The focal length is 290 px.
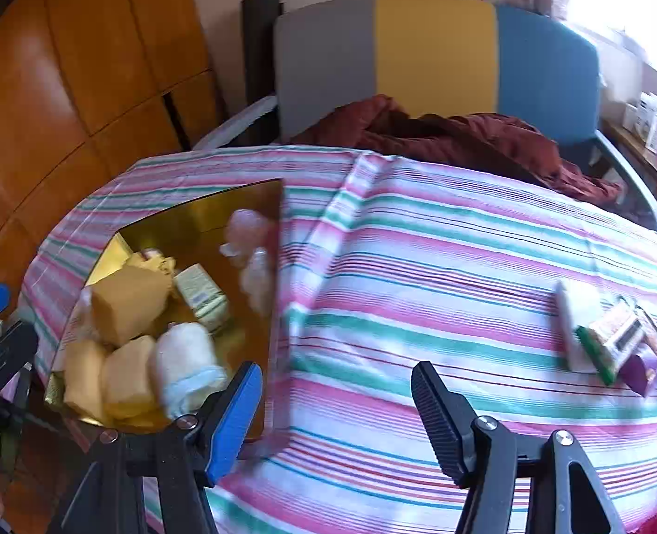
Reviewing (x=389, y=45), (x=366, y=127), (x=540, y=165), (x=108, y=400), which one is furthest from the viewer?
(x=389, y=45)

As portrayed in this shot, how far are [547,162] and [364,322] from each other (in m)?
0.49

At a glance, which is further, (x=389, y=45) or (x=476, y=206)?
(x=389, y=45)

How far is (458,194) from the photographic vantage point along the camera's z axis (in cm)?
34.7

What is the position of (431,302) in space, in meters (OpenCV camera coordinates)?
(0.092, 0.031, 0.244)

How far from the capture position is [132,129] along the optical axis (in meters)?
0.84

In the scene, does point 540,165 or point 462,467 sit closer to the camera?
point 462,467

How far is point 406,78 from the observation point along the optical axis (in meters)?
0.73

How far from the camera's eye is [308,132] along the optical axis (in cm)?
58.5

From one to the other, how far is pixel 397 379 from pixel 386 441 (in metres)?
0.05

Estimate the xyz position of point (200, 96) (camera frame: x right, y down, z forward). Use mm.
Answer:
(-617, -834, 1113)

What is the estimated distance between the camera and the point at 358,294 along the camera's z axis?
258mm

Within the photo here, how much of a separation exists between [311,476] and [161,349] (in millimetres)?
147

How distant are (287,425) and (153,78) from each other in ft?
4.38

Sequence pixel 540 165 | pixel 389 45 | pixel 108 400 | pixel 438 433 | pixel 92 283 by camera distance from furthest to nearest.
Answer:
pixel 389 45, pixel 540 165, pixel 92 283, pixel 108 400, pixel 438 433

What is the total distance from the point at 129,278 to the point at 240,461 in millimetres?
195

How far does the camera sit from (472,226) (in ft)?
1.00

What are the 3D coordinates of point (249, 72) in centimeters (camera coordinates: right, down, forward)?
(-32.3, -80.2, 94.5)

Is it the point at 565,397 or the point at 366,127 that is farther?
the point at 366,127

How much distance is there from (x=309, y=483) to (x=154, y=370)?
0.467ft

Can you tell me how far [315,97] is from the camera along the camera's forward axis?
880mm

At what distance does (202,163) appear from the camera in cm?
54.9

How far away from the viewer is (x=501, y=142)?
426 millimetres
